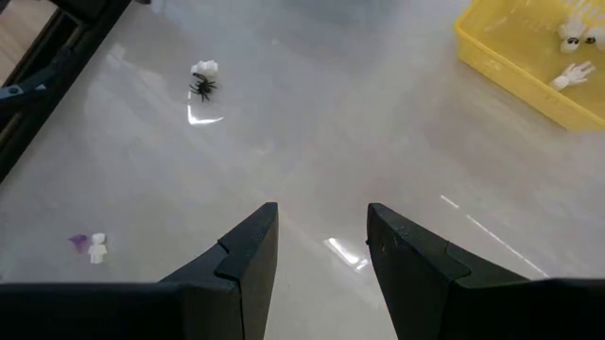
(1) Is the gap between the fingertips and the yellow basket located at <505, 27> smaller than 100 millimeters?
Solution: No
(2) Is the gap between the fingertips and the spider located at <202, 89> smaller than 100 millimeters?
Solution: No
